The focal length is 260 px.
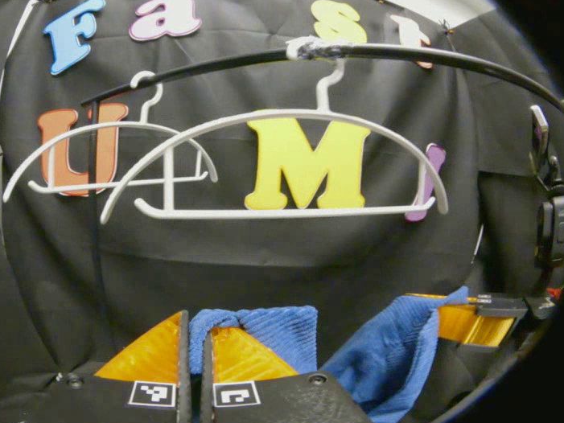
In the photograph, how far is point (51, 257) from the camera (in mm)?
522

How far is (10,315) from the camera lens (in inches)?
15.99

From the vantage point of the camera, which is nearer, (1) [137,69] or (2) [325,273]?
(1) [137,69]

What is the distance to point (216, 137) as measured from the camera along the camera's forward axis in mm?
582

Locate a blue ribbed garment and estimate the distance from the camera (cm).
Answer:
[280, 330], 13.1 cm

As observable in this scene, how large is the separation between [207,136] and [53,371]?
4.063 feet

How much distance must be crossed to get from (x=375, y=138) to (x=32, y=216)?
3.272ft

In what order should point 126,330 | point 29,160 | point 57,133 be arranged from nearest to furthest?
point 29,160
point 57,133
point 126,330

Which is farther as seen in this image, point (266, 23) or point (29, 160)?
point (266, 23)

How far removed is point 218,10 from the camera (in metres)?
0.500

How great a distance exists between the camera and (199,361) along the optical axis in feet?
0.280

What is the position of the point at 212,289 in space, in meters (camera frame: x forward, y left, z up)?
(0.639, 0.173, -0.237)

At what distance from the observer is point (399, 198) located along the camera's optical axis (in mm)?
683

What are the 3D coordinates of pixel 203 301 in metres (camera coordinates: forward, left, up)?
(0.643, 0.198, -0.285)

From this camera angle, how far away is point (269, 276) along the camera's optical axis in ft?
2.164

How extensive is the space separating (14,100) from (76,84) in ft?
0.749

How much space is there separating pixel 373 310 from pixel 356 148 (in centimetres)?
58.4

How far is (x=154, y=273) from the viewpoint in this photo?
1.958ft

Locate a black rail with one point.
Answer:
(409, 56)
